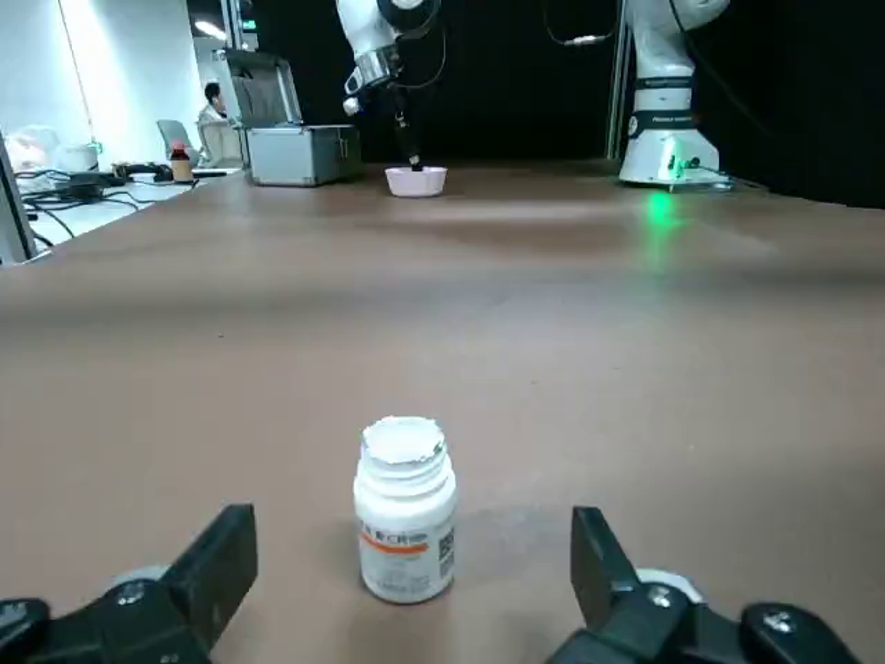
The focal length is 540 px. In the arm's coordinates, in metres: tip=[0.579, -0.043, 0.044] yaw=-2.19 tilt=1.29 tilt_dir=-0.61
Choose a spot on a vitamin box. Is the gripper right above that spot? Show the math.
Vitamin box: at (404, 512)
Spot straight below the gripper: (424, 619)
Gap right in the picture ≈ -0.004 m
Gap up in the picture ≈ 0.006 m
Picture right, in the arm's axes = (cos(yaw), sin(yaw)) = (cos(-2.19), sin(-2.19)) = (-0.580, -0.814)
Picture up, in the arm's axes = (-sin(yaw), cos(yaw)) = (0.814, -0.580)
Move = gap right × picture right + gap up × picture up = -0.004 × (-0.580, -0.814) + 0.006 × (0.814, -0.580) = (0.007, 0.000) m
Target = tip + move = (0.579, -0.043) + (0.007, 0.000) = (0.586, -0.043) m
Length of the move = √(0.007² + 0.000²) = 0.007 m
Lined up (within 0.02 m)? 0.007 < 0.02, so yes
